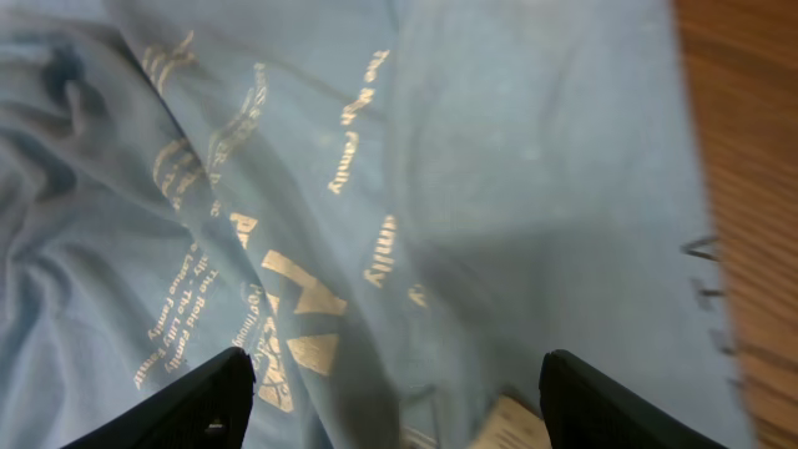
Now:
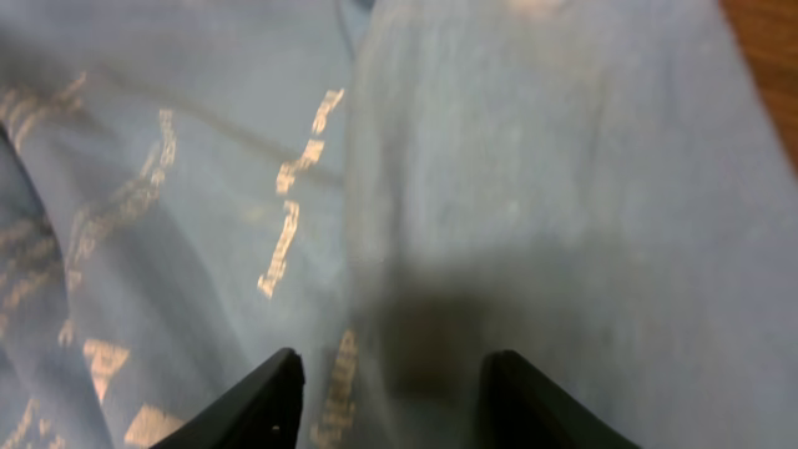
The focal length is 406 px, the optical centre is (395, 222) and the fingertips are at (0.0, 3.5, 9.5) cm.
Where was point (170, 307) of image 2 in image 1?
[276, 197]
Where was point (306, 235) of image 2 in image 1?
[360, 154]
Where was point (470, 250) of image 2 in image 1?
[468, 169]
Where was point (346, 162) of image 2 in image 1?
[388, 105]
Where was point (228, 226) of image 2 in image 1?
[307, 148]
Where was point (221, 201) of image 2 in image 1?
[302, 130]
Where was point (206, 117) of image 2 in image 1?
[290, 69]
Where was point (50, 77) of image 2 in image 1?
[169, 37]
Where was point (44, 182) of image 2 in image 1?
[181, 115]
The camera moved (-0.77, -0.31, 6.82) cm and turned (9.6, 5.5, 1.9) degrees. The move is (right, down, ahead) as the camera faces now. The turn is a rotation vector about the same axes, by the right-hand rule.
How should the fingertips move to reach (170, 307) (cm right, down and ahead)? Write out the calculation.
Same point in image 1: (276, 197)
Lens distortion: small
Without the rotation = (276, 197) rotated by (-9.6, -5.5, -1.9) degrees = (232, 270)
Parallax in x = 232 − 170 = 62 px
Pixels from centre = 232 − 395 = -163 px
Depth = (focal length × move right − pixels from centre × move ahead) ÷ parallax = (406 × (-0.77) − (-163) × 6.82) ÷ 62 = (-312.62 − (-1111.66)) ÷ 62 = 799.04 ÷ 62 = 12.9 cm
Right of the camera = (x − centre x) × depth ÷ focal length = (170 − 395) × 12.9 ÷ 406 = -7.1 cm
Down from the camera = (y − centre y) × depth ÷ focal length = (307 − 222) × 12.9 ÷ 406 = 2.7 cm
From the fingertips = (right, down, depth) − fingertips = (-7.1, 2.7, 12.9) − (0.0, 3.5, 9.5) = (-7.1, -0.8, 3.4) cm
Would the fingertips close on that exact spot? no
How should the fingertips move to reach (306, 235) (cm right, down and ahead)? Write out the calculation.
Same point in image 1: (360, 154)
Lens distortion: small, but the parallax is too slight for a reliable depth
Depth ≈ 13.0 cm
Right of the camera = (x − centre x) × depth ÷ focal length = (306 − 395) × 13.0 ÷ 406 = -2.8 cm
Down from the camera = (y − centre y) × depth ÷ focal length = (235 − 222) × 13.0 ÷ 406 = 0.4 cm
From the fingertips = (right, down, depth) − fingertips = (-2.8, 0.4, 13.0) − (0.0, 3.5, 9.5) = (-2.8, -3.1, 3.5) cm
Would the fingertips close on that exact spot? no
